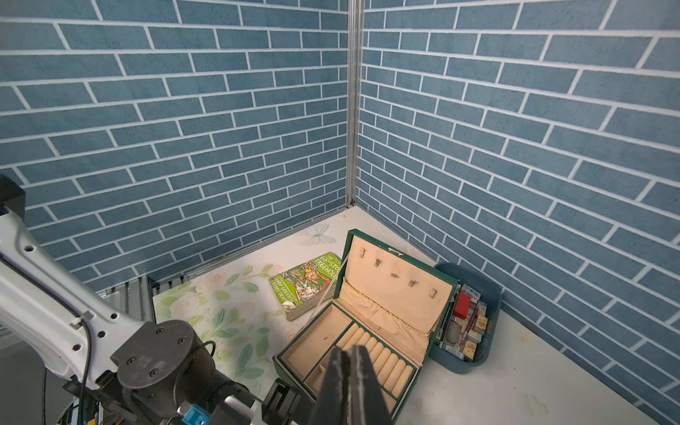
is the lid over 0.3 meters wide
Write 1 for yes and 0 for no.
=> 0
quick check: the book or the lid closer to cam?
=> the lid
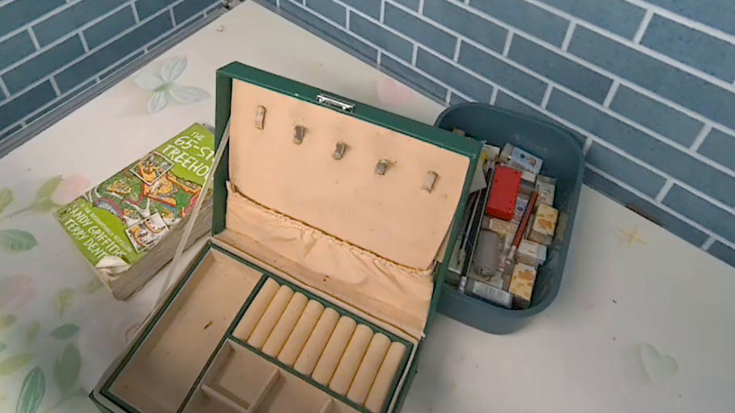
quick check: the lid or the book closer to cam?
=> the lid
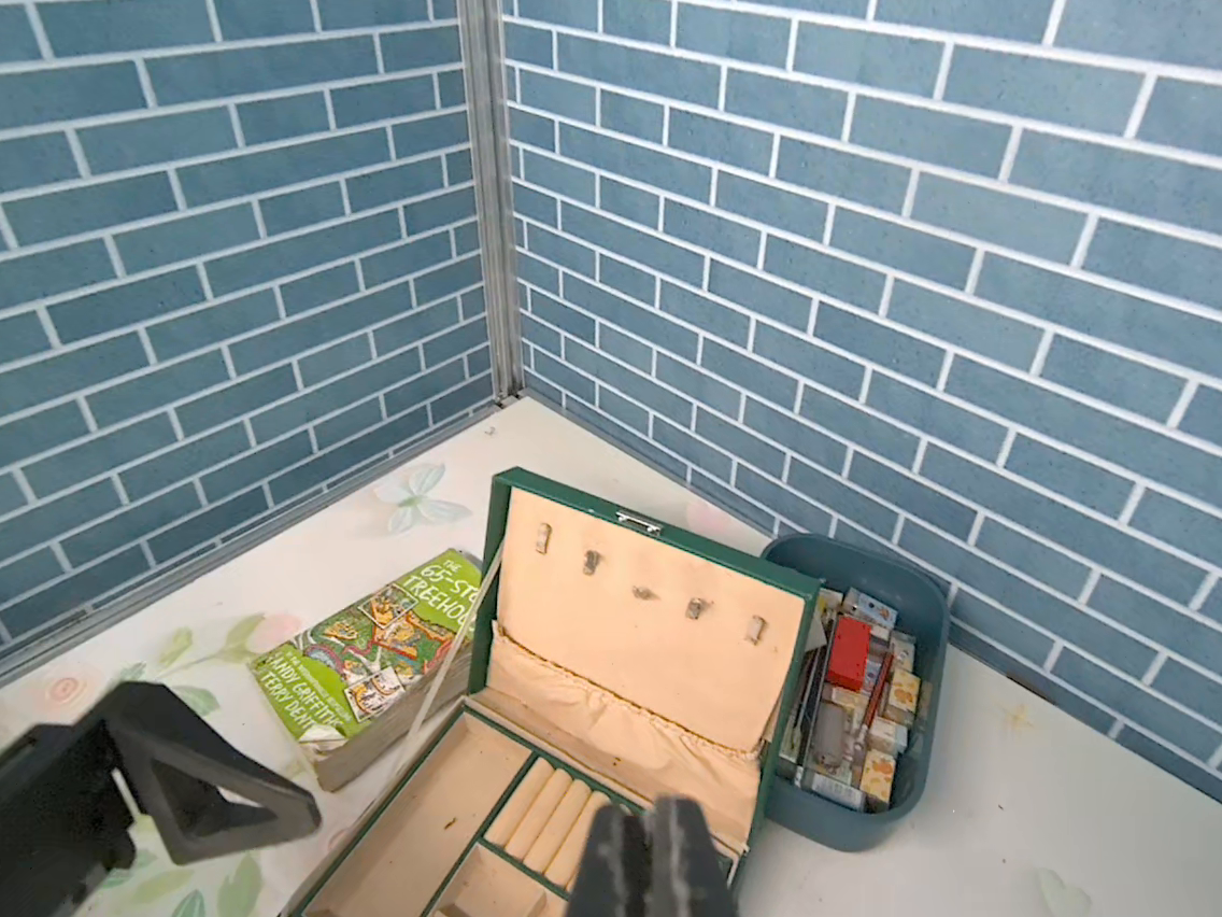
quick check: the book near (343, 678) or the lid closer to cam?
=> the lid
